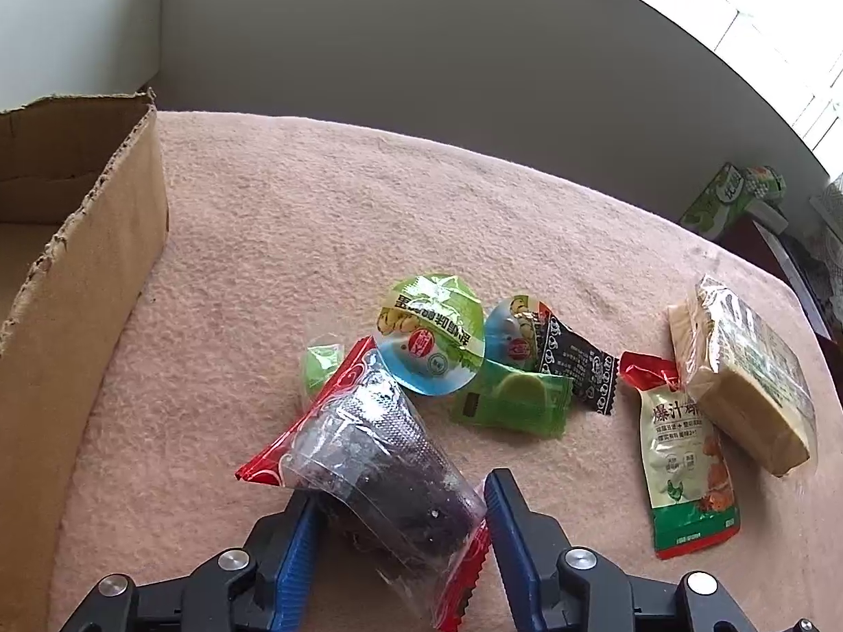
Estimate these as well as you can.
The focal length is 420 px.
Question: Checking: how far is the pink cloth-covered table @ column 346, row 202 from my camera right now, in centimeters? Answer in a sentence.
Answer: The camera is separated from the pink cloth-covered table @ column 346, row 202 by 19.0 centimeters.

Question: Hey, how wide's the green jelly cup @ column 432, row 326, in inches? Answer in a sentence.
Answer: The green jelly cup @ column 432, row 326 has a width of 1.5 inches.

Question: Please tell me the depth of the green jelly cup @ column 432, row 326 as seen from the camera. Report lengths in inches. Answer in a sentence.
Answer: From where the picture was taken, the green jelly cup @ column 432, row 326 is about 5.6 inches away.

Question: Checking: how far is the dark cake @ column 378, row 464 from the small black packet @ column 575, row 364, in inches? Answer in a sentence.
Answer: A straight line from the dark cake @ column 378, row 464 to the small black packet @ column 575, row 364 would be 3.9 inches long.

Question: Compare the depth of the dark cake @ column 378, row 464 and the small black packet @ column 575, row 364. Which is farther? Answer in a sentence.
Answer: Of the dark cake @ column 378, row 464 and the small black packet @ column 575, row 364, the camera is farther from the small black packet.

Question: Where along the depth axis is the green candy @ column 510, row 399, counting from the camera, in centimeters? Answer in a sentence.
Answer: From the lens, the green candy @ column 510, row 399 is about 14.8 centimeters away.

